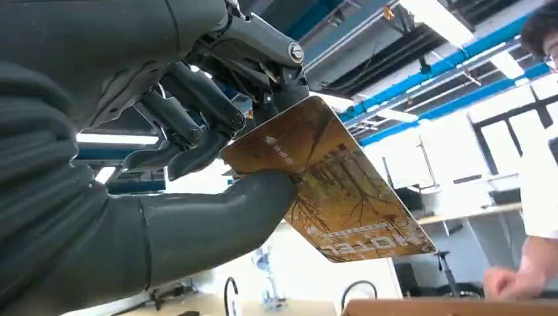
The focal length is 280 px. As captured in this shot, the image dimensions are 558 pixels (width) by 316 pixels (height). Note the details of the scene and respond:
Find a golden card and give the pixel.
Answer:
[342,198]

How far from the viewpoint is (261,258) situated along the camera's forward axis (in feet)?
3.053
